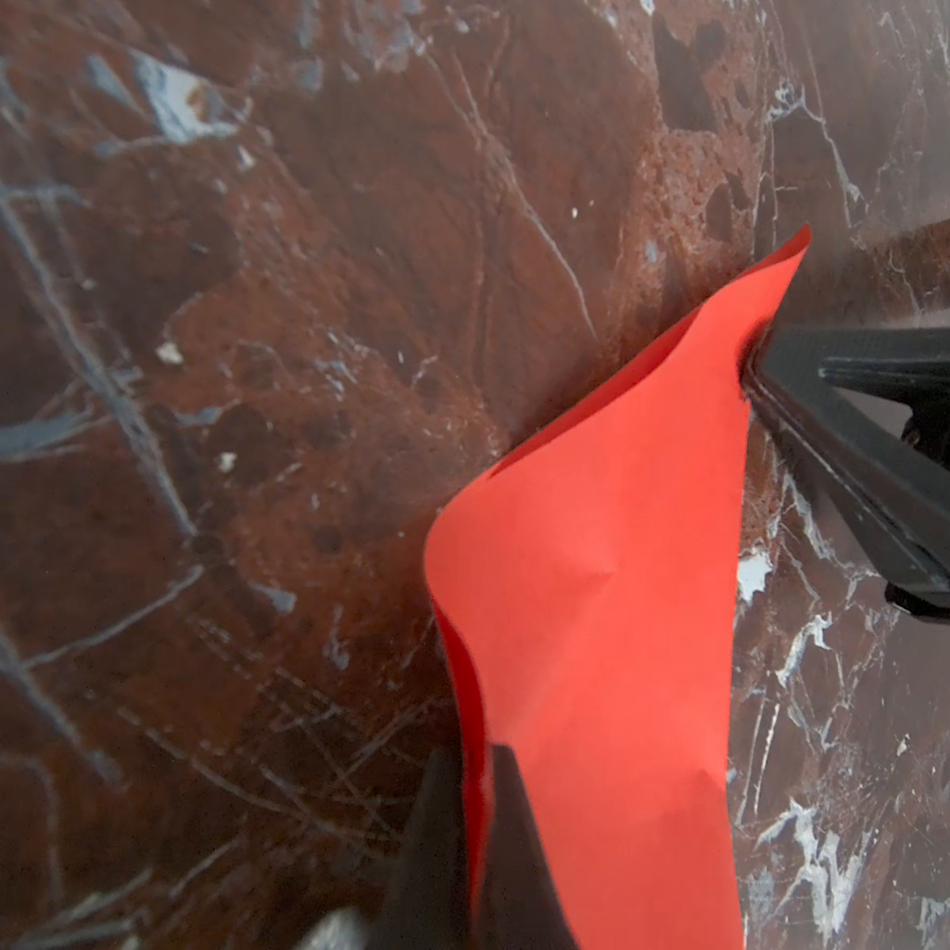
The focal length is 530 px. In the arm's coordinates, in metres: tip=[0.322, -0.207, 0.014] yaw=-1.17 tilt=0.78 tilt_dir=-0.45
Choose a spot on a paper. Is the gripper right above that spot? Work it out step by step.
Paper: at (583, 549)
Where the gripper would land: (453, 757)
Gap right in the picture: about 0.029 m
Gap up in the picture: about 0.035 m
Picture right, in the arm's axes = (cos(yaw), sin(yaw)) = (cos(-1.17), sin(-1.17)) = (0.390, -0.921)
Picture up, in the arm's axes = (-sin(yaw), cos(yaw)) = (0.921, 0.390)
Move = gap right * picture right + gap up * picture up = 0.029 * (0.390, -0.921) + 0.035 * (0.921, 0.390) = (0.044, -0.013) m
New position = tip + move = (0.322, -0.207) + (0.044, -0.013) = (0.366, -0.220) m
Length of the move = sqrt(0.044^2 + (-0.013)^2) = 0.046 m
Lined up (within 0.02 m)? 0.046 >= 0.02, so no
